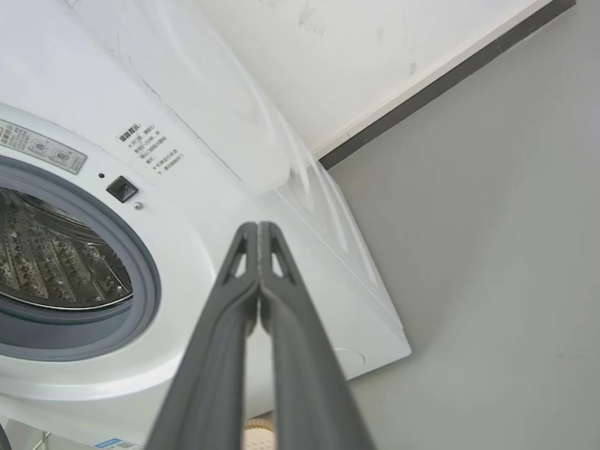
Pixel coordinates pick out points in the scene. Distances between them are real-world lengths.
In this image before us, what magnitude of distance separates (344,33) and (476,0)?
0.300 m

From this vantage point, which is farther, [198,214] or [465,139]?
[465,139]

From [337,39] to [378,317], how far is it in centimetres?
64.8

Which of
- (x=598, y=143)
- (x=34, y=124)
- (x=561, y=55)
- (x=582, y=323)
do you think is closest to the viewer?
(x=34, y=124)

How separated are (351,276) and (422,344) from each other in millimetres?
196

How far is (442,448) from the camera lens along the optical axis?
47.5cm

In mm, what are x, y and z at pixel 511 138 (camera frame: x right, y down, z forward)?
(410, -171, 718)

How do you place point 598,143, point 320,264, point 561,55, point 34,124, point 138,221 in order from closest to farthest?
point 34,124, point 138,221, point 320,264, point 598,143, point 561,55

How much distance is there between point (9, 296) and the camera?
496 millimetres

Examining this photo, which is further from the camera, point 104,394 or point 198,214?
point 104,394

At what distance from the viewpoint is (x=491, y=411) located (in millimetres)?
471

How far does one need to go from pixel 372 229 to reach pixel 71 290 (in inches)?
26.14

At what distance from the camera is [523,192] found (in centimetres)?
63.4

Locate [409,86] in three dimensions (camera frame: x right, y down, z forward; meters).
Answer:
(0.273, -0.350, 0.898)

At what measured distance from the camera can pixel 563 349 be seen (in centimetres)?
46.9

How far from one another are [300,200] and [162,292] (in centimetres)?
21.3

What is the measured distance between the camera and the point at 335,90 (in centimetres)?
89.0

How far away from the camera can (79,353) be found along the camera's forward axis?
472 millimetres

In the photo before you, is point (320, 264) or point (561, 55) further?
point (561, 55)

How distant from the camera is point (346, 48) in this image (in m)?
0.826

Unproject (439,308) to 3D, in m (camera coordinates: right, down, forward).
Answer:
(0.225, 0.135, 0.596)

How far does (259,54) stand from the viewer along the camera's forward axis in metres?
0.805

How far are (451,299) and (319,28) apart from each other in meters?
0.636
